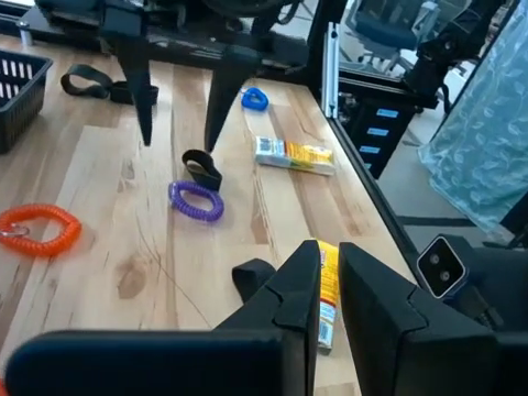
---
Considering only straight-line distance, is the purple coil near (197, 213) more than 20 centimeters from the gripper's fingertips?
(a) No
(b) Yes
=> b
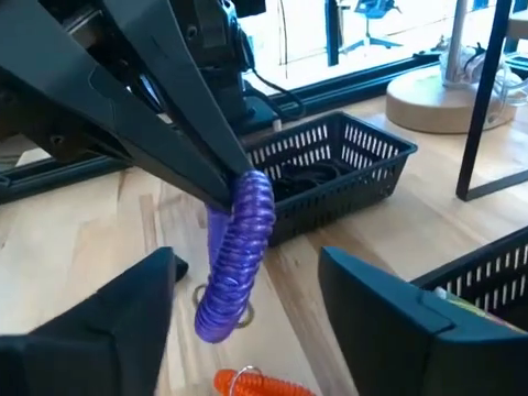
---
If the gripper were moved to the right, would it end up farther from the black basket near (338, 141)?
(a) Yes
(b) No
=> b
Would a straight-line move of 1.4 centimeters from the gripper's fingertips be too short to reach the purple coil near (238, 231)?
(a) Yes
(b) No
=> a
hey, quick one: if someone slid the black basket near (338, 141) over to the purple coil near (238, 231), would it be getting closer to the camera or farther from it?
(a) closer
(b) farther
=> a
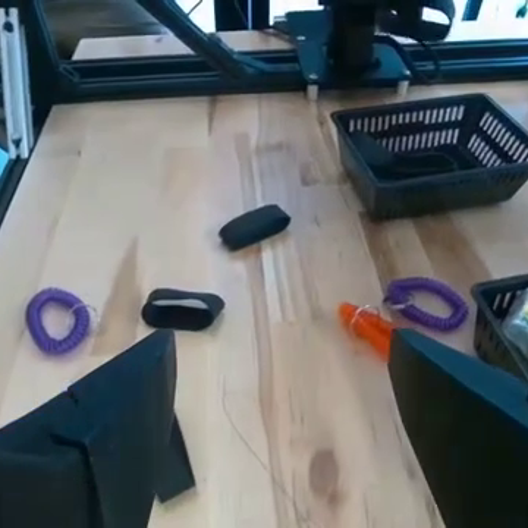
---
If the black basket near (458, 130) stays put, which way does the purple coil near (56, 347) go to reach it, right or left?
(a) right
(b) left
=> a
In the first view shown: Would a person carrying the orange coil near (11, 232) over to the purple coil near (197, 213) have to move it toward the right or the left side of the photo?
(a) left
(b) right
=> b
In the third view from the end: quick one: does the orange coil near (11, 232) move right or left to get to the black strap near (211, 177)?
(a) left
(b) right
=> b
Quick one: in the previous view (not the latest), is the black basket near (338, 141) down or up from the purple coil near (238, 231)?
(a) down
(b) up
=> b
